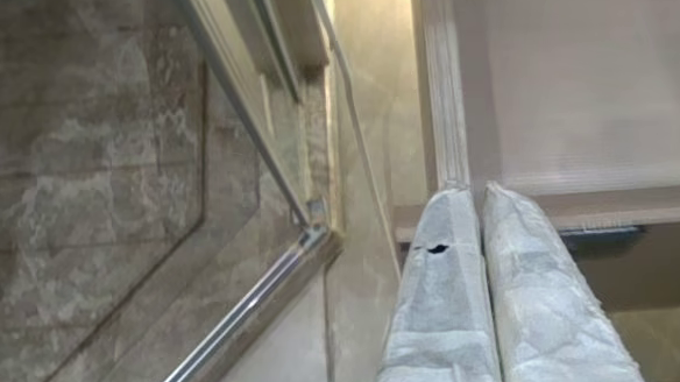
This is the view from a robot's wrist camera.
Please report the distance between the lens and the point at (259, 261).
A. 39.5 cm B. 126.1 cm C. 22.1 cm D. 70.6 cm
D
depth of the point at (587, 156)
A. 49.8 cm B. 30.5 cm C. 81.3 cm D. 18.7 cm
A
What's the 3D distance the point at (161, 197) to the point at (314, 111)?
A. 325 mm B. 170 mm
B
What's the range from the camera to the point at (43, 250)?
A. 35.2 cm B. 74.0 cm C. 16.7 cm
B
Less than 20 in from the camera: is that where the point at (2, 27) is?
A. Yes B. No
B
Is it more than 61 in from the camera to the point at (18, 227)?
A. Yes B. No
B
